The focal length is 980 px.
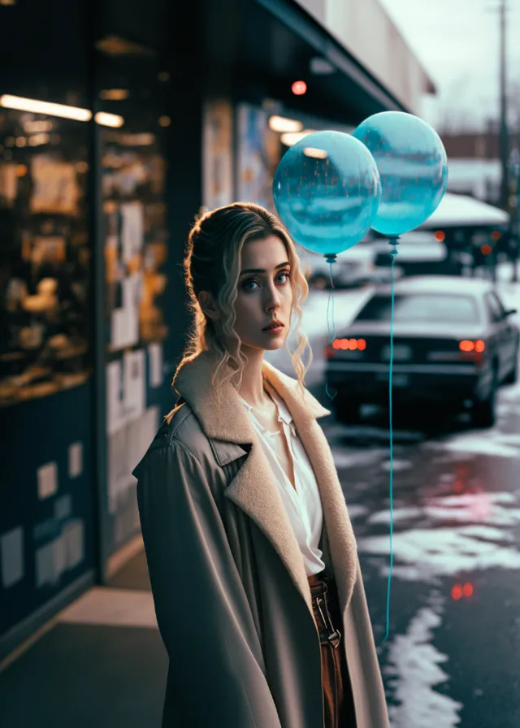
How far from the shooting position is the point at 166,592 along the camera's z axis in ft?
7.20

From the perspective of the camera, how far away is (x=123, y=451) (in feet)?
22.6

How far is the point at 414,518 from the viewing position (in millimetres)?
7680

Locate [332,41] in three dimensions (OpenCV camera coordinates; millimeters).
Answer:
(474, -2106, 6398)

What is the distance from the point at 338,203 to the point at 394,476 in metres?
6.53

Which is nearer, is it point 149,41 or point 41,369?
point 41,369

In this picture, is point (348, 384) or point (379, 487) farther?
point (348, 384)

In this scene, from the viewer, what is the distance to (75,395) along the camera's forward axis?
6.04 metres

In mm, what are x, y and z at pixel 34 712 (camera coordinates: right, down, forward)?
(-1047, 1617, 4559)

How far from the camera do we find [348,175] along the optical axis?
266 centimetres

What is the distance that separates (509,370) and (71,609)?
8887mm

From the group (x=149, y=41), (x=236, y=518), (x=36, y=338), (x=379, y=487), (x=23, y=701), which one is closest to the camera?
(x=236, y=518)

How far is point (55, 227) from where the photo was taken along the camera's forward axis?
575cm

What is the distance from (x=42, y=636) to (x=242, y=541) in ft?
11.6

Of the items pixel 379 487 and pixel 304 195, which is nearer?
pixel 304 195

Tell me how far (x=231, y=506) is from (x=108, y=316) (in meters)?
4.45

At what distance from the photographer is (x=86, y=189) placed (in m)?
6.21

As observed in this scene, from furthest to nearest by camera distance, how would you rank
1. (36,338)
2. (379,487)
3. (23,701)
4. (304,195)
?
(379,487)
(36,338)
(23,701)
(304,195)

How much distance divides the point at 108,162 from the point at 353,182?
4147mm

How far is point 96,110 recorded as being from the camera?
6230 millimetres

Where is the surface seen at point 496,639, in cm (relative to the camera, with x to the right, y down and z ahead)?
(129, 151, 536)

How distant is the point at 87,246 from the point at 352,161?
3829 mm

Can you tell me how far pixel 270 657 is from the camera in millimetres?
2295
